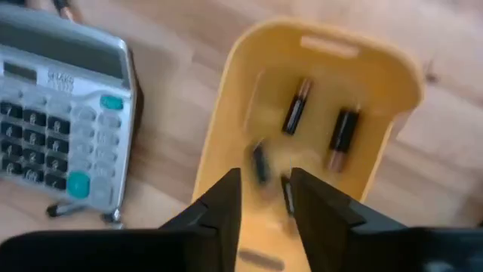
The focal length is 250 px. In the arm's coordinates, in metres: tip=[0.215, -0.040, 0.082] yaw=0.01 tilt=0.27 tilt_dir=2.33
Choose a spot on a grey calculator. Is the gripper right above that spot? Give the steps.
Grey calculator: at (68, 80)
Spot straight below the gripper: (279, 143)
Error right in the picture ≈ -0.156 m
Error up in the picture ≈ 0.048 m
Picture right, in the arm's axes = (cos(yaw), sin(yaw)) = (cos(0.01), sin(0.01)) = (1.000, 0.010)
Picture up, in the arm's axes = (-sin(yaw), cos(yaw)) = (-0.010, 1.000)
Move = error right × picture right + error up × picture up = -0.156 × (1.000, 0.010) + 0.048 × (-0.010, 1.000) = (-0.156, 0.046) m
New position = tip + move = (0.215, -0.040) + (-0.156, 0.046) = (0.059, 0.006) m
Distance to move = √((-0.156)² + 0.046²) = 0.163 m
Lined up (within 0.02 m)? 0.163 ≥ 0.02, so no
